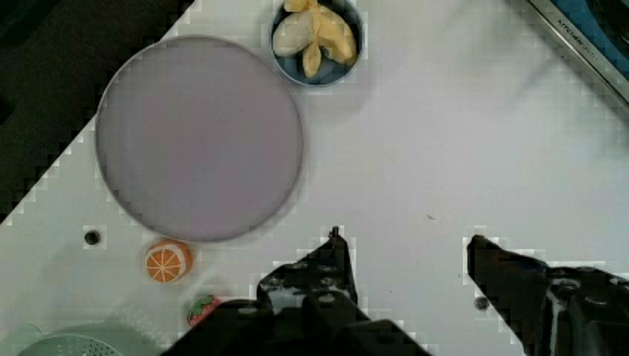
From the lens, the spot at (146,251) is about 54 centimetres away.
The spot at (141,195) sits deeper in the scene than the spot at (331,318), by 43 centimetres.
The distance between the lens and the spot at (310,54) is 51 centimetres.
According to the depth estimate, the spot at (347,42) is 50 centimetres from the camera.
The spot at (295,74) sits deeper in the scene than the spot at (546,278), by 39 centimetres.
